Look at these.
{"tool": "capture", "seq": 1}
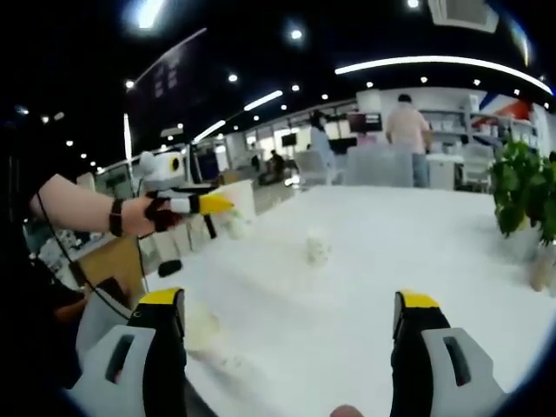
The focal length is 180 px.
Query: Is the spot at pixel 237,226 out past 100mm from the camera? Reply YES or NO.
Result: YES
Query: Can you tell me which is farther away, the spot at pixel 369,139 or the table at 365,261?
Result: My answer is the spot at pixel 369,139.
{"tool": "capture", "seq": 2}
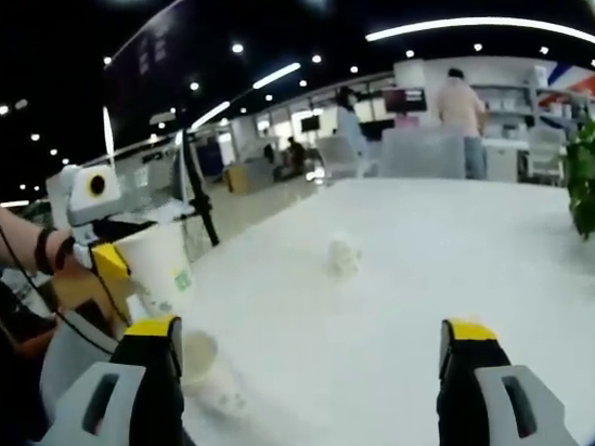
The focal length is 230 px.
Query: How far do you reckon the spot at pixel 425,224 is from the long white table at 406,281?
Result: Looks like 258mm.
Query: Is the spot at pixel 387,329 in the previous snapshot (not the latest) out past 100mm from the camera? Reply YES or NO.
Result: YES
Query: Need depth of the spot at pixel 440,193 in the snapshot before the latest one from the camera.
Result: Looks like 738mm.
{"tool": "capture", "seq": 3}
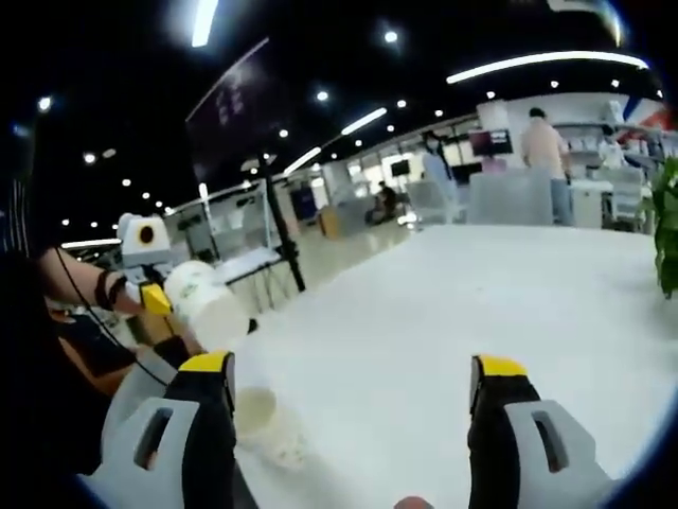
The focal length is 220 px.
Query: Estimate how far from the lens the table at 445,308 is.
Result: 456mm or so.
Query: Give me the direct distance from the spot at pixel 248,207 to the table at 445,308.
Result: It's about 6212mm.
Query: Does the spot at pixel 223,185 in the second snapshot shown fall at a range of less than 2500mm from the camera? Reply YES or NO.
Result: NO
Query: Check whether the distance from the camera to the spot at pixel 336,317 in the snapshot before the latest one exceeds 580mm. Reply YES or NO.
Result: NO
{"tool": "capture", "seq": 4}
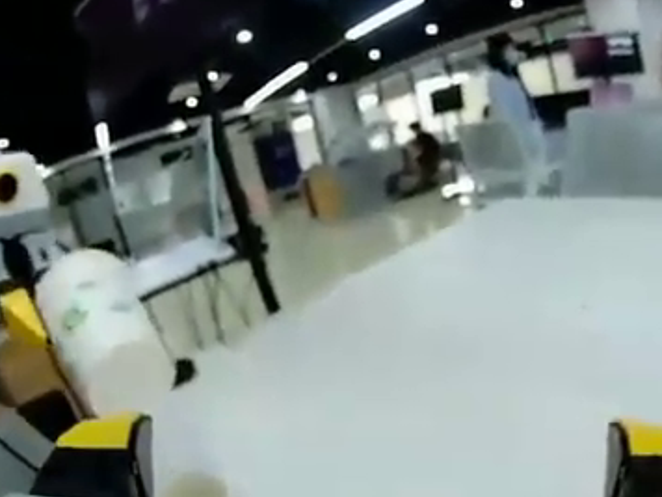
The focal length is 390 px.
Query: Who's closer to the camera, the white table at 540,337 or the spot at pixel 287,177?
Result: The white table at 540,337 is closer.
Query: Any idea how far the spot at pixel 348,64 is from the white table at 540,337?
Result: ~5976mm
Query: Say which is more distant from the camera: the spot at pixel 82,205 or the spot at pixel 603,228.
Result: The spot at pixel 82,205 is farther.
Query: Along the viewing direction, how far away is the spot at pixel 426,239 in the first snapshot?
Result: It's roughly 430mm from the lens.
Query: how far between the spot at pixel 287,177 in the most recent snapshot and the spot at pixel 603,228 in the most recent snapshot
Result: Roughly 5354mm.
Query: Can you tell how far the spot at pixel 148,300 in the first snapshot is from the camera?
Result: The depth is 71mm.
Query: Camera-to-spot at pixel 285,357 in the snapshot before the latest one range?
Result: I'd estimate 427mm.
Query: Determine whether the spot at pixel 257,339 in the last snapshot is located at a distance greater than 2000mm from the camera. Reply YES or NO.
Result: NO
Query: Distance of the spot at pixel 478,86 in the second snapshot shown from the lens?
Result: Approximately 2912mm.
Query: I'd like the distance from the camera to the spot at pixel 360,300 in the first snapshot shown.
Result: 310mm from the camera.
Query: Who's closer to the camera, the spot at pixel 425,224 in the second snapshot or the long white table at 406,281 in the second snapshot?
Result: The long white table at 406,281 in the second snapshot is closest.
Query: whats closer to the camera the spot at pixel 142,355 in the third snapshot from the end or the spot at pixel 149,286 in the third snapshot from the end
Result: The spot at pixel 142,355 in the third snapshot from the end, I think.
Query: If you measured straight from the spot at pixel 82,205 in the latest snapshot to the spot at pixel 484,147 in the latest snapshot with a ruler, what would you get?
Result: 5933mm
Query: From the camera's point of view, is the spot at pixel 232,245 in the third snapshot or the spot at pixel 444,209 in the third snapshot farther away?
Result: the spot at pixel 232,245 in the third snapshot
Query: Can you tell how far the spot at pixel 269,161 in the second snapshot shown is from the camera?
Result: Roughly 5354mm from the viewpoint.
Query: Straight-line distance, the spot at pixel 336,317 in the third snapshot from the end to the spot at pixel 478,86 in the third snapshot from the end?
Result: They're about 5263mm apart.
